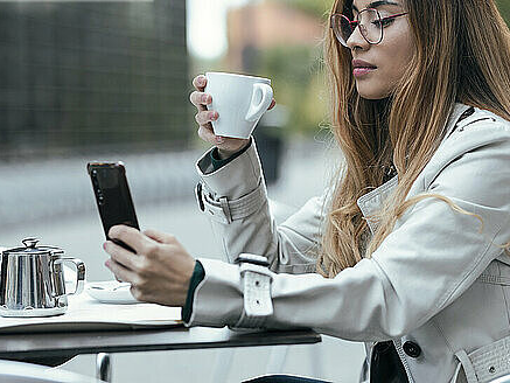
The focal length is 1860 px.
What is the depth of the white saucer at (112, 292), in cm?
235.9
